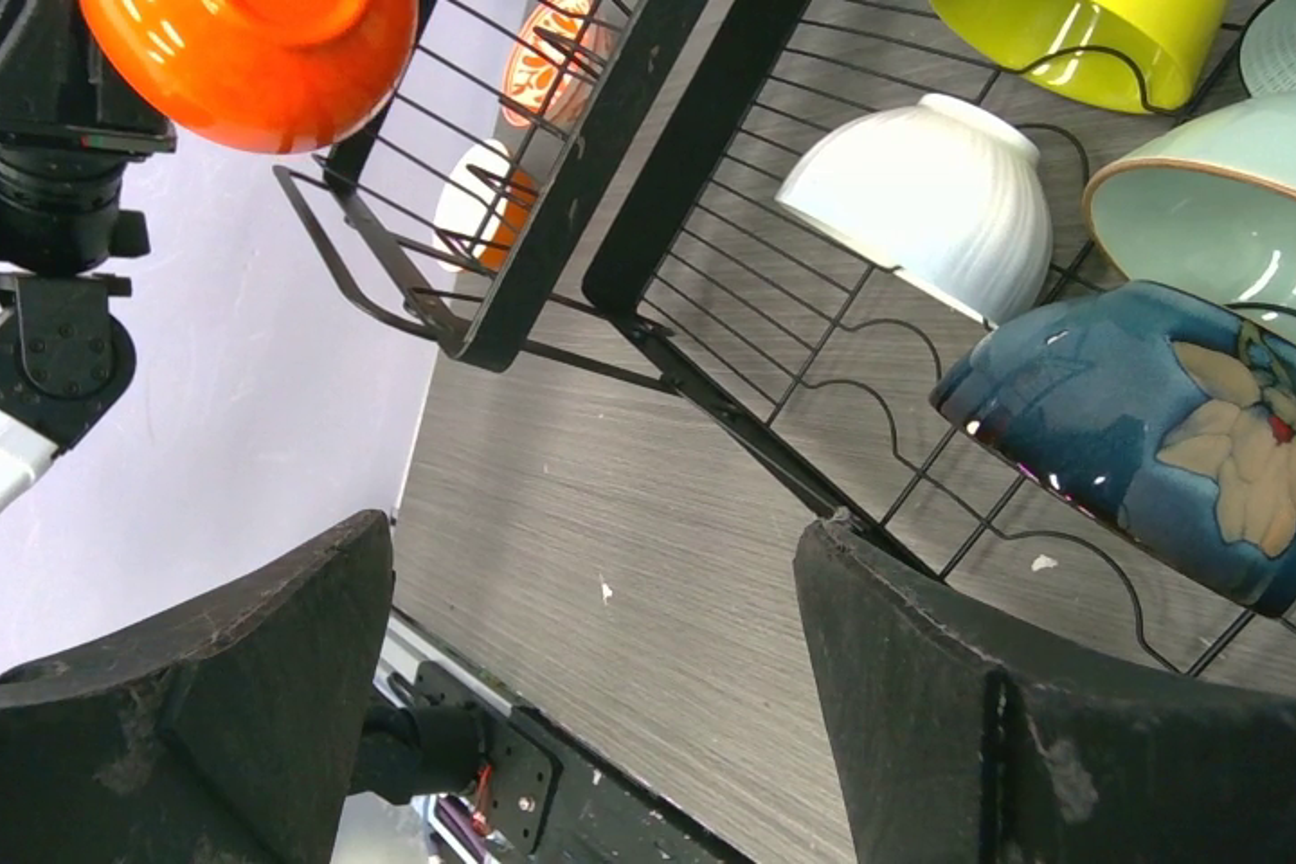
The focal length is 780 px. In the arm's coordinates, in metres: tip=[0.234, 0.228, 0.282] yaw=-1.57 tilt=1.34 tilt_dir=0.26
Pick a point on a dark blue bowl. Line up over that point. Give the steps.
Dark blue bowl: at (1134, 395)
Going straight down, the gripper lands at: (1079, 636)
Gap right in the image ≈ 0.064 m
Gap up in the image ≈ 0.051 m
Image right, in the arm's axes = (cos(yaw), sin(yaw)) = (cos(-1.57), sin(-1.57)) = (0.001, -1.000)
Image up, in the arm's axes = (-sin(yaw), cos(yaw)) = (1.000, 0.001)
Move = gap right · image right + gap up · image up = 0.064 · (0.001, -1.000) + 0.051 · (1.000, 0.001) = (0.051, -0.064) m
New position = tip + move = (0.234, 0.228) + (0.051, -0.064) = (0.285, 0.164) m
Distance to move = √(0.051² + (-0.064)²) = 0.082 m
Already lined up (within 0.02 m)? 0.082 ≥ 0.02, so no
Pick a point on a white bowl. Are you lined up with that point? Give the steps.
White bowl: at (917, 188)
Going straight down, the gripper lands at: (1079, 636)
Gap right in the image ≈ 0.013 m (measured in the arm's xy plane; from this camera angle, the point appears left of the landing spot)
Gap up in the image ≈ 0.153 m
Image right, in the arm's axes = (cos(yaw), sin(yaw)) = (cos(-1.57), sin(-1.57)) = (0.001, -1.000)
Image up, in the arm's axes = (-sin(yaw), cos(yaw)) = (1.000, 0.001)
Move = gap right · image right + gap up · image up = 0.013 · (0.001, -1.000) + 0.153 · (1.000, 0.001) = (0.153, -0.013) m
New position = tip + move = (0.234, 0.228) + (0.153, -0.013) = (0.387, 0.215) m
Distance to move = √(0.153² + (-0.013)²) = 0.154 m
Lined up (within 0.02 m)? 0.154 ≥ 0.02, so no
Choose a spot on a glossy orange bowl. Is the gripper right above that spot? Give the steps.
Glossy orange bowl: at (270, 72)
Going straight down, the gripper lands at: (1079, 636)
Gap right in the image ≈ -0.102 m
Gap up in the image ≈ 0.161 m
Image right, in the arm's axes = (cos(yaw), sin(yaw)) = (cos(-1.57), sin(-1.57)) = (0.001, -1.000)
Image up, in the arm's axes = (-sin(yaw), cos(yaw)) = (1.000, 0.001)
Move = gap right · image right + gap up · image up = -0.102 · (0.001, -1.000) + 0.161 · (1.000, 0.001) = (0.161, 0.102) m
New position = tip + move = (0.234, 0.228) + (0.161, 0.102) = (0.395, 0.330) m
Distance to move = √(0.161² + 0.102²) = 0.191 m
Lined up (within 0.02 m)? 0.191 ≥ 0.02, so no
